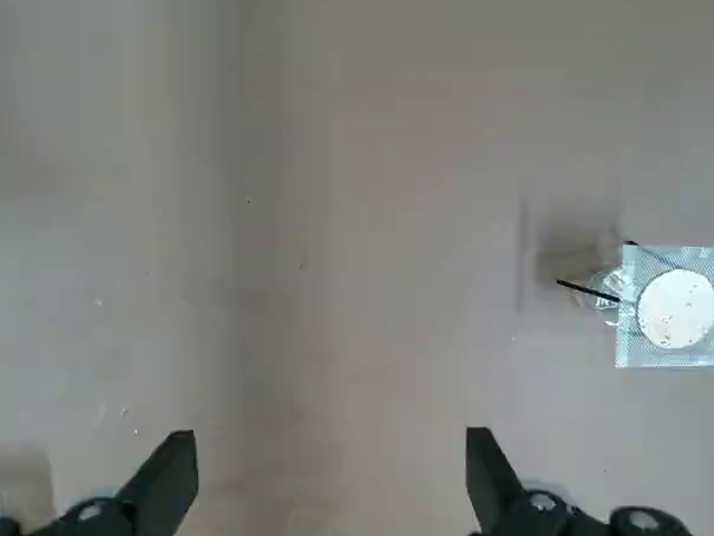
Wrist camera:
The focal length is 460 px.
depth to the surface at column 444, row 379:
59.7 cm.
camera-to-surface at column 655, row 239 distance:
57.8 cm.
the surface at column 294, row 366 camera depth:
59.1 cm.
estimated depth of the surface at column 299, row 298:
58.0 cm.
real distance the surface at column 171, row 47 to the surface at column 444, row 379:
52.9 cm.
